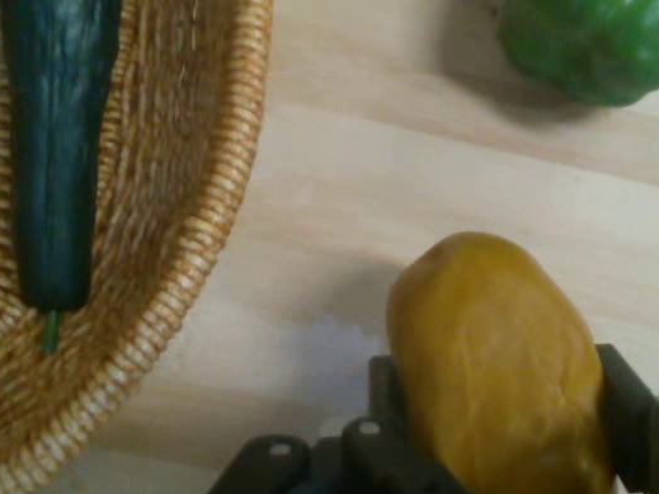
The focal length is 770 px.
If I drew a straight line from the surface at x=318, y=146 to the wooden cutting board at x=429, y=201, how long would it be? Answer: It comes to 41 millimeters.
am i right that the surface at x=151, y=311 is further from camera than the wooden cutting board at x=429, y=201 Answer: no
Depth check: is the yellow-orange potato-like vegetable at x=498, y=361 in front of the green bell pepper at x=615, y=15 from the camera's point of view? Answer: yes
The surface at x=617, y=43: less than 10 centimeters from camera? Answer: no
